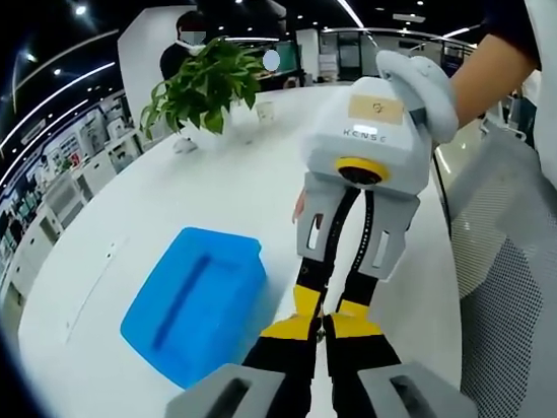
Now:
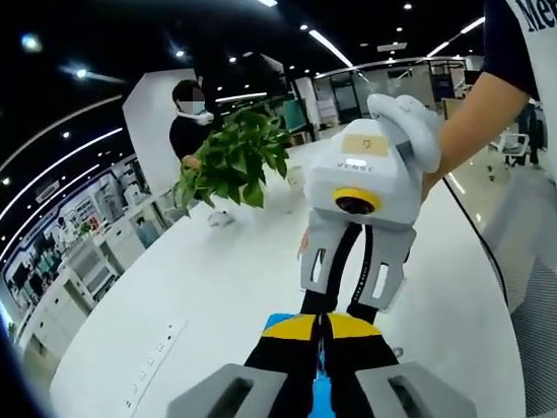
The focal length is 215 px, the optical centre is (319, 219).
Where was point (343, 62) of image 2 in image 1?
[354, 21]
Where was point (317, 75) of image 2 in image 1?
[324, 29]
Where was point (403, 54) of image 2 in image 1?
[419, 27]
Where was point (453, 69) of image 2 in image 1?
[466, 55]
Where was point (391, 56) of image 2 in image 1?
[405, 26]
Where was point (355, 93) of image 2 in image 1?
[360, 54]
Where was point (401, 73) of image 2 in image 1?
[413, 46]
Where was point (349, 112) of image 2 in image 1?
[350, 70]
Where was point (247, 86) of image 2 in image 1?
[250, 29]
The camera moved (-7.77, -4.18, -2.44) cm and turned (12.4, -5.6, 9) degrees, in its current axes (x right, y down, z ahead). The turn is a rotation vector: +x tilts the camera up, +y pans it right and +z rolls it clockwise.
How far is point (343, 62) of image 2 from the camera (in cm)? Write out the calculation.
Same point in image 1: (354, 21)
Lens distortion: too large to triangulate
Depth ~ 482.7 cm
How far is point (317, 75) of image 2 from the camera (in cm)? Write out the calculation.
Same point in image 1: (324, 29)
Lens distortion: too large to triangulate
Depth ~ 541.4 cm
